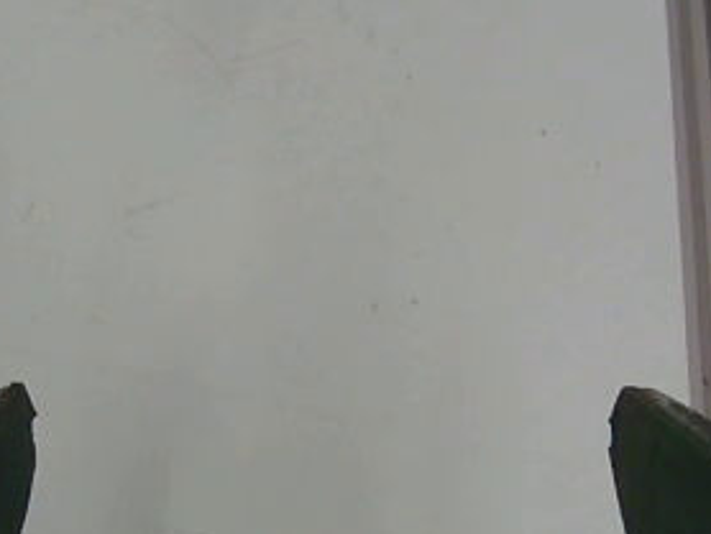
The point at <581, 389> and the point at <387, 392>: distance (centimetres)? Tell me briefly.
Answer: The distance separating the point at <581, 389> and the point at <387, 392> is roughly 9.1 cm.
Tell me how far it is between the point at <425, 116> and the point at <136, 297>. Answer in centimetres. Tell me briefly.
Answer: distance from the point at <425, 116> to the point at <136, 297> is roughly 16.6 cm
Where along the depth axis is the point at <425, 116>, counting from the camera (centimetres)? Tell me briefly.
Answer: Relative to the camera, the point at <425, 116> sits at a depth of 47.1 cm.
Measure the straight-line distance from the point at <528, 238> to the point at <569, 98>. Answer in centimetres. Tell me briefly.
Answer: The distance separating the point at <528, 238> and the point at <569, 98> is roughly 8.9 cm.
